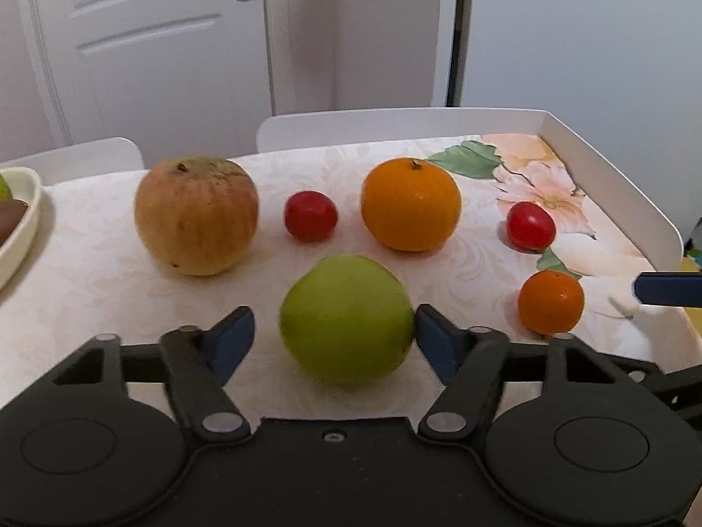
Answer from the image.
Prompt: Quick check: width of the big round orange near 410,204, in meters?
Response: roughly 0.059 meters

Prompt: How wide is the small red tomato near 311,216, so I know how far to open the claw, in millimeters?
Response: roughly 33 millimeters

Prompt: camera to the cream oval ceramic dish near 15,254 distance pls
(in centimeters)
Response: roughly 19.3 centimeters

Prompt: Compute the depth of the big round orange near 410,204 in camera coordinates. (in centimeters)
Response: roughly 20.3 centimeters

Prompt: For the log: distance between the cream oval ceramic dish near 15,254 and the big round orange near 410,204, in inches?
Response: roughly 10.4 inches

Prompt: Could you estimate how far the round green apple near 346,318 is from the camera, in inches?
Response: roughly 5.0 inches

